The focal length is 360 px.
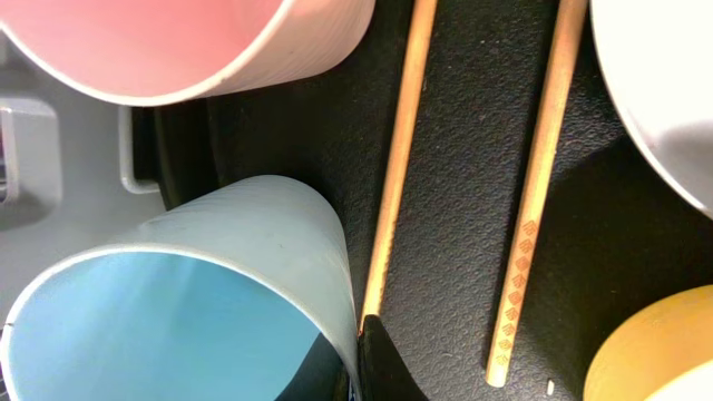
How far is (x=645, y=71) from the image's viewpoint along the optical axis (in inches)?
4.36

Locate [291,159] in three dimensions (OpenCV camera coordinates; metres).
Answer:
(-0.026, -0.017, 0.152)

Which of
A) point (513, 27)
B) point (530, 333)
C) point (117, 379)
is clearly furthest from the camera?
point (530, 333)

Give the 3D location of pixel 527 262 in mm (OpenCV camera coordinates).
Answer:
(65, 23, 135)

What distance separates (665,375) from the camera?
9.5 cm

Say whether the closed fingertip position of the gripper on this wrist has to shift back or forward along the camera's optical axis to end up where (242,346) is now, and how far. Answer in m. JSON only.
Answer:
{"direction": "forward", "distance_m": 0.028}

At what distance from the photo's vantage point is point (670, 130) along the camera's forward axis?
0.114 metres

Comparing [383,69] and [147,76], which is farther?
[383,69]

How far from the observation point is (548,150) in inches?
4.89

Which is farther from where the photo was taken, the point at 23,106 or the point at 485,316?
the point at 485,316

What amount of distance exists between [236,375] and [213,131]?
98 millimetres

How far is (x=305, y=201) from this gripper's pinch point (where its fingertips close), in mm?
51

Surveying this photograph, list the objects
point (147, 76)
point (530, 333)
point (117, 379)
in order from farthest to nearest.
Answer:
point (530, 333) → point (117, 379) → point (147, 76)

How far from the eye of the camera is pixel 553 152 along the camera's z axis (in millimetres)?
125

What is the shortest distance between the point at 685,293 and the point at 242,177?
6.77 inches

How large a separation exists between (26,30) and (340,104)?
0.307ft

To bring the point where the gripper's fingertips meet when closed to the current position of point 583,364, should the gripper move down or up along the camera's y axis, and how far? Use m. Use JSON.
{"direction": "down", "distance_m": 0.031}

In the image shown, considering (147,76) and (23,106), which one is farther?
(23,106)

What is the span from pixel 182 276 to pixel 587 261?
5.68 inches

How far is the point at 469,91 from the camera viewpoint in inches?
5.10

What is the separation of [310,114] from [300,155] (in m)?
0.018

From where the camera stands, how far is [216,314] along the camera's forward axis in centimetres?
12.5

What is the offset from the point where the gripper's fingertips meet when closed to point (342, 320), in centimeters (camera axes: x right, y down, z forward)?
(-0.2, -0.9, -1.7)

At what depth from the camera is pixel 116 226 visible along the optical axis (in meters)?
0.139

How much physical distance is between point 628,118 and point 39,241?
184mm

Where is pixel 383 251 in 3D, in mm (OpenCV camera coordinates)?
(12, 21, 148)

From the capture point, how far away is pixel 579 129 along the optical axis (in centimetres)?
12.4
